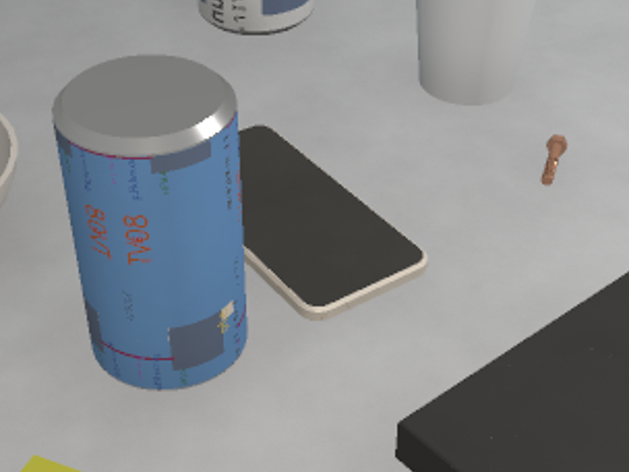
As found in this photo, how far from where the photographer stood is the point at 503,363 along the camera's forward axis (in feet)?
1.43

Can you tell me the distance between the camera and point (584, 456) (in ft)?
1.30

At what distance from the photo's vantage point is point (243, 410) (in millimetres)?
443

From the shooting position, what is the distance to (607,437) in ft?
1.33

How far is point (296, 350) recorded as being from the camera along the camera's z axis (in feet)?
1.54

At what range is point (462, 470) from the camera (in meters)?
0.39
